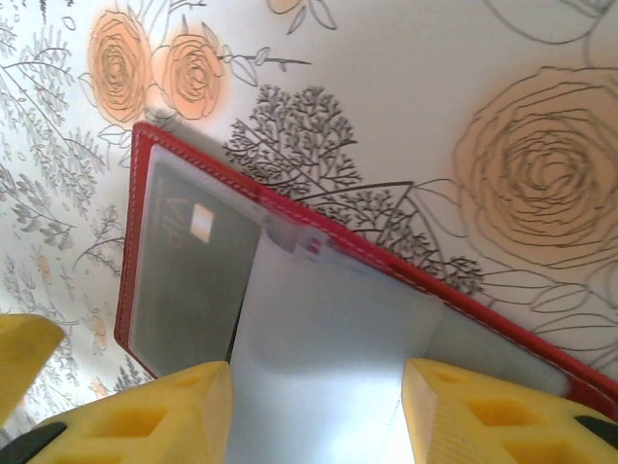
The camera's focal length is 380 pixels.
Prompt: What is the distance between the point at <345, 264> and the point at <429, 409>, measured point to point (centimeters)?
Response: ~4cm

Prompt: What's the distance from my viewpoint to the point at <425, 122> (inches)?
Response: ~3in

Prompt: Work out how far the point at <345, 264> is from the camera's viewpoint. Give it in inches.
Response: ~4in

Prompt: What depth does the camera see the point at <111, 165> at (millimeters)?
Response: ~159mm

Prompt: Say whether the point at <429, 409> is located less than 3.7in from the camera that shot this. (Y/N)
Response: Y

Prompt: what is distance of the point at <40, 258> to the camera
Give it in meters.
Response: ~0.22m

